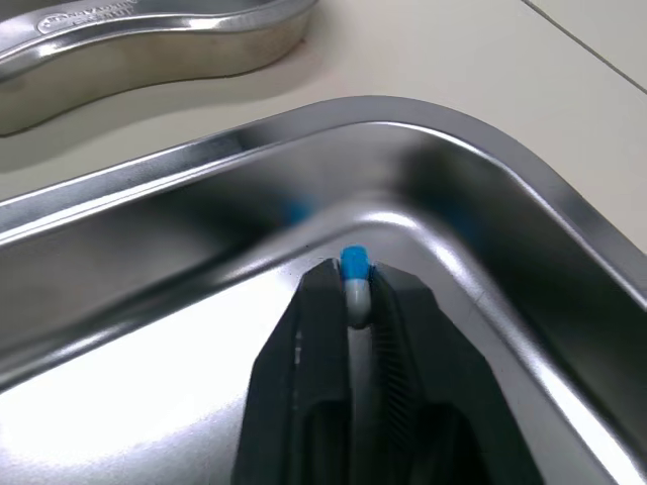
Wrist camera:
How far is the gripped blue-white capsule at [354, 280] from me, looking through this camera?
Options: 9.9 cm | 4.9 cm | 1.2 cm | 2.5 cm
9.9 cm

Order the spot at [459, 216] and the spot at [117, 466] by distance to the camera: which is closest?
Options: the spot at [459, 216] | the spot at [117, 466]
the spot at [117, 466]

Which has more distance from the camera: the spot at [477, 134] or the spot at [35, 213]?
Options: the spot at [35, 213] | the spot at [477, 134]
the spot at [477, 134]

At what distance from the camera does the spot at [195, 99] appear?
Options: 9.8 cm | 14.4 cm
14.4 cm

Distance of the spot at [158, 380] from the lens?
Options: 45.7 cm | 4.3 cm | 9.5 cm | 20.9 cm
9.5 cm

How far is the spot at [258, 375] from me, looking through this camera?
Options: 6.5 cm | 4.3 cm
6.5 cm

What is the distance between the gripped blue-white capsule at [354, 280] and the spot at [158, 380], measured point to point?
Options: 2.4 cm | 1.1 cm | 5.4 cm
5.4 cm

